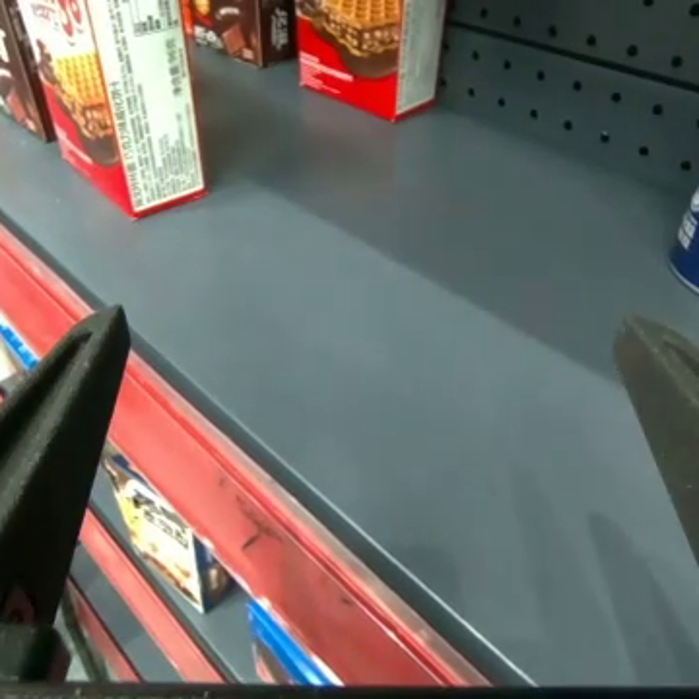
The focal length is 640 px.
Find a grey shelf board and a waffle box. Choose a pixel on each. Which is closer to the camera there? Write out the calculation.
Grey shelf board: pixel (379, 301), depth ≈ 32.8 cm
Waffle box: pixel (369, 39), depth ≈ 44.5 cm
Compare the depths: 32.8 < 44.5
Closer: grey shelf board
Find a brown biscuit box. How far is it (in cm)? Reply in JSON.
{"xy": [245, 28], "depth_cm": 53.3}
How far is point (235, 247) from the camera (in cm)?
35.9
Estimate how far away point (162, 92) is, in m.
0.347
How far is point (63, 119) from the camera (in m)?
0.394
